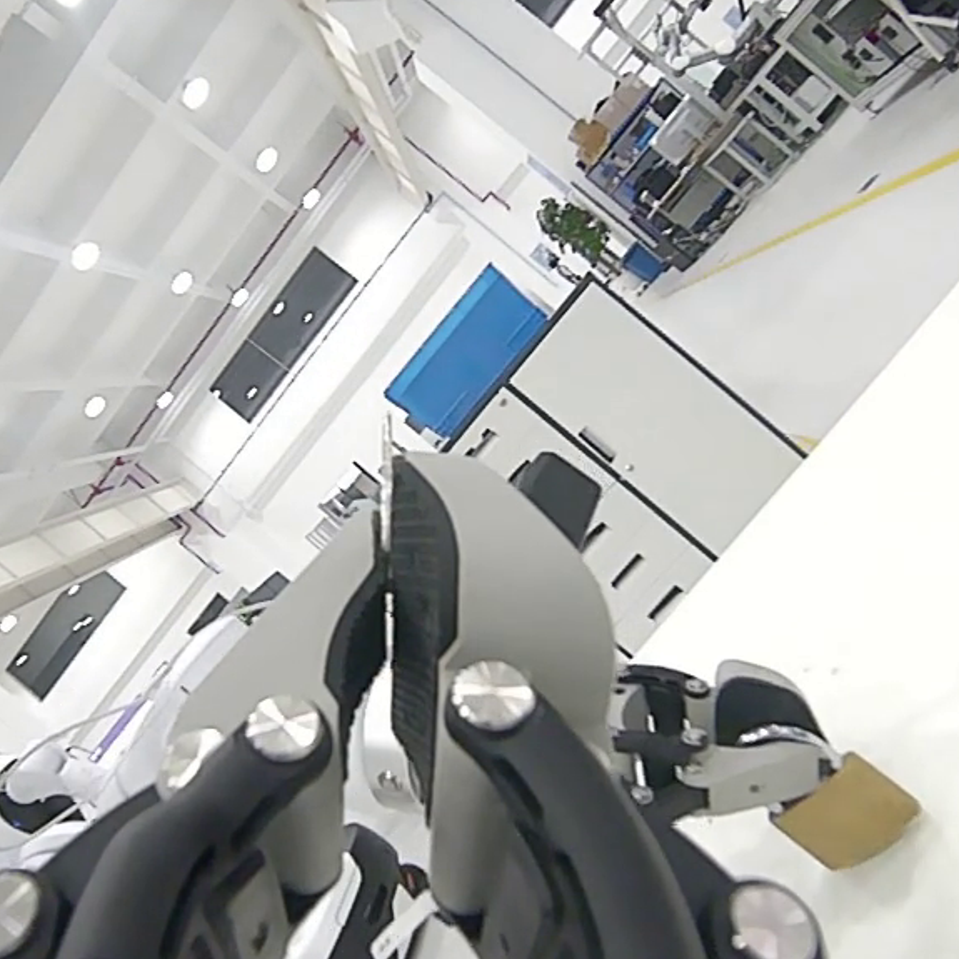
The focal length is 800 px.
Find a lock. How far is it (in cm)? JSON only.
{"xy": [846, 811], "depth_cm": 31.5}
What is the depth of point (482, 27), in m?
5.898
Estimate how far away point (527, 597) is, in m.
0.105
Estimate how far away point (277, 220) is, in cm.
696.4
